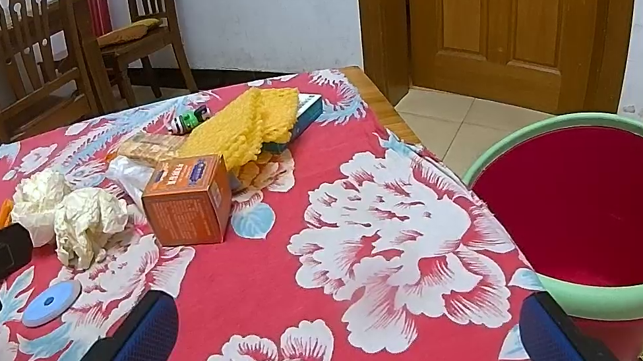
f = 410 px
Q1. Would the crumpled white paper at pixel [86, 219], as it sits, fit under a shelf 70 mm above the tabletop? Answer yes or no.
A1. Yes.

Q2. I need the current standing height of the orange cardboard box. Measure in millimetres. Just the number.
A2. 46

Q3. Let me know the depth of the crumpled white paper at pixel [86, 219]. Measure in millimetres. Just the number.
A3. 239

